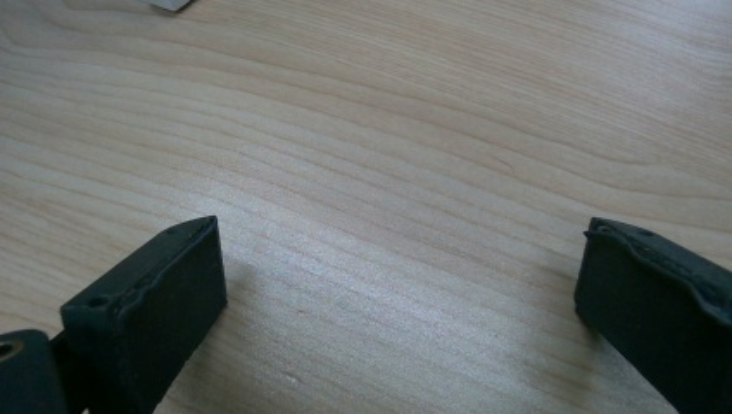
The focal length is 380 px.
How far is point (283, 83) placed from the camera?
0.131 metres

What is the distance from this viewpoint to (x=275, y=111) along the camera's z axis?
0.125 m

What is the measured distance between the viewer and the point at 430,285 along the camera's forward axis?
0.098 meters

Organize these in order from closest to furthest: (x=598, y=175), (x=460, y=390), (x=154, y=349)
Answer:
(x=154, y=349), (x=460, y=390), (x=598, y=175)

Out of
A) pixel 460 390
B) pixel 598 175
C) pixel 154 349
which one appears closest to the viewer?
pixel 154 349

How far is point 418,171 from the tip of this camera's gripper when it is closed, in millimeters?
19

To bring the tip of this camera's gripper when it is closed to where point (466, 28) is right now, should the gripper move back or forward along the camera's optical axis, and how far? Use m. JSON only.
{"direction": "forward", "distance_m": 0.030}

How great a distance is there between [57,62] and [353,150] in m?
0.116

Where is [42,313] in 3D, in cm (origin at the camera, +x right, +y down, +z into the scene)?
(-8.3, 2.8, 9.6)

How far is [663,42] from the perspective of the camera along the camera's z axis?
0.138m

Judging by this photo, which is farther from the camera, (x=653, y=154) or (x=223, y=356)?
(x=653, y=154)

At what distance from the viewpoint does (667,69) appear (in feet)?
0.433

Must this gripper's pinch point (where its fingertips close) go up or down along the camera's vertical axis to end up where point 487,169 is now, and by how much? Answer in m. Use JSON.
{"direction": "up", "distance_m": 0.018}

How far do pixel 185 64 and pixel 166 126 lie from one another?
0.092 ft

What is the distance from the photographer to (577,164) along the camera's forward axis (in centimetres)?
11.5

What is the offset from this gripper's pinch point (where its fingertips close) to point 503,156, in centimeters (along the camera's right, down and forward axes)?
(3.4, -2.2, 0.4)

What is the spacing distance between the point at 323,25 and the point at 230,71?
40 millimetres

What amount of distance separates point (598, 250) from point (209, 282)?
0.260 feet

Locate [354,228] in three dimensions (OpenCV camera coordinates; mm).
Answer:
(-3, 6, 106)

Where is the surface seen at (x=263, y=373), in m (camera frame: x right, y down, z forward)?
(-0.024, 0.040, 0.089)

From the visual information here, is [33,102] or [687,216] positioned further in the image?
[33,102]

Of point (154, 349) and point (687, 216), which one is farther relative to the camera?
point (687, 216)

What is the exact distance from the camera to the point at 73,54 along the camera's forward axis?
13.9cm

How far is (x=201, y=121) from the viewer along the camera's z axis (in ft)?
0.406

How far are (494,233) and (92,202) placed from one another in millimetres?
118

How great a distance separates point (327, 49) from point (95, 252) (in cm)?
10.0

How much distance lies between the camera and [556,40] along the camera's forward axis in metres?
0.139
